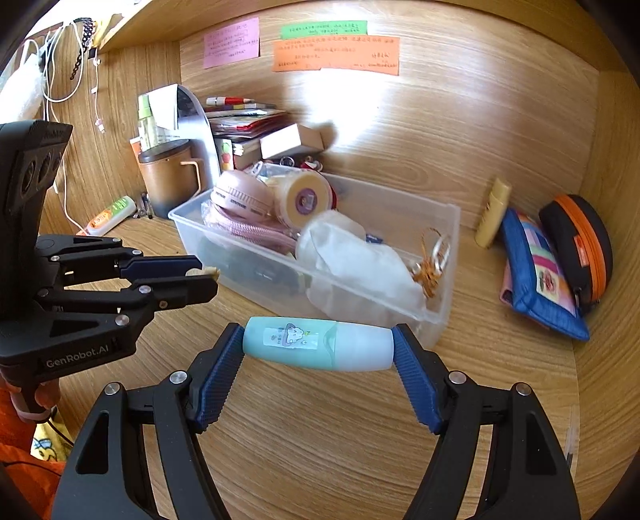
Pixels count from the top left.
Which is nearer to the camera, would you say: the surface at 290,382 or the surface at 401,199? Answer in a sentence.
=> Checking the surface at 290,382 against the surface at 401,199, the one with less depth is the surface at 290,382.
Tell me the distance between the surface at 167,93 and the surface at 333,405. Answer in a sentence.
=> The distance of the surface at 167,93 from the surface at 333,405 is about 40.8 cm.
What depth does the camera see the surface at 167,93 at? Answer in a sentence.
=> Judging by eye, the surface at 167,93 is 23.3 cm from the camera.
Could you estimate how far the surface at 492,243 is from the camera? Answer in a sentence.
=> The surface at 492,243 has a depth from the camera of 30.8 cm.
